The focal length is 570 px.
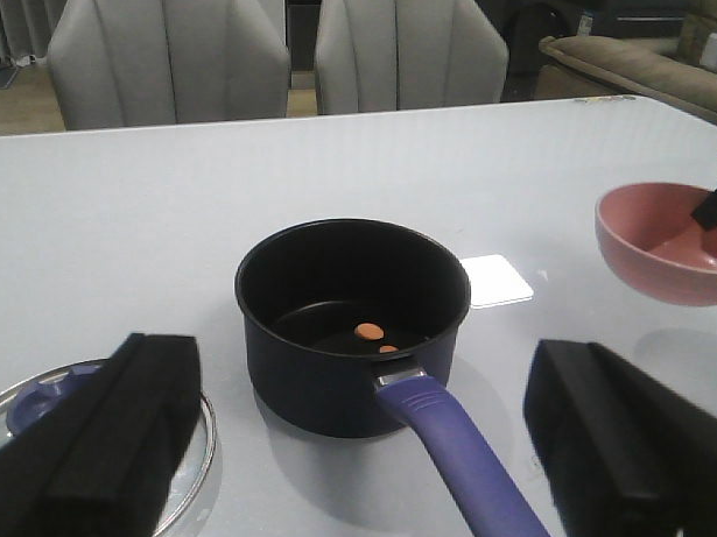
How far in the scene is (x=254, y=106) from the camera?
4.221 ft

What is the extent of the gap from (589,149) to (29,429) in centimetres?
91.2

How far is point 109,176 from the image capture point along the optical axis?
2.352 ft

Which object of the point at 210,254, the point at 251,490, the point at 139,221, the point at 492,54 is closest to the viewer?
the point at 251,490

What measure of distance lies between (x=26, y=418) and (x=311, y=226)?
0.240 metres

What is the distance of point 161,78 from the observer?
127.5cm

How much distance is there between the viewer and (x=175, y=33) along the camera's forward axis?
125.2 cm

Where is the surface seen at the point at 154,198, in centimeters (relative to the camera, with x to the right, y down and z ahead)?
(-24.1, -8.3, 67.6)

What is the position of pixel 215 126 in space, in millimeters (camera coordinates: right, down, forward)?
(-220, -218, 873)

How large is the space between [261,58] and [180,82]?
20.5 cm

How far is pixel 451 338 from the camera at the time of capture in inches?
15.28

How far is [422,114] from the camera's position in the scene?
38.12 inches

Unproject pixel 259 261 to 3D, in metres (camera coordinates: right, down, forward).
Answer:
(-0.079, -0.006, 0.454)

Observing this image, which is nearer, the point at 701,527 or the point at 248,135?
the point at 701,527

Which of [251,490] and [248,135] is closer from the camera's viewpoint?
[251,490]

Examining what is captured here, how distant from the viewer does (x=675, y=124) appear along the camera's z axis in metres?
0.990

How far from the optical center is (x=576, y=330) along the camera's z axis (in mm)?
513

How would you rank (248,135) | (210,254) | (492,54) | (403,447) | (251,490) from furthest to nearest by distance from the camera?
(492,54)
(248,135)
(210,254)
(403,447)
(251,490)

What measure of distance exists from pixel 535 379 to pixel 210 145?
0.776 m

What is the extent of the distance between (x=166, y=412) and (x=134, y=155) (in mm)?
755

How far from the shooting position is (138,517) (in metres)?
0.080

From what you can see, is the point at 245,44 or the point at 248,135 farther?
the point at 245,44

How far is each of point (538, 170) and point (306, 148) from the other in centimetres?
33.1
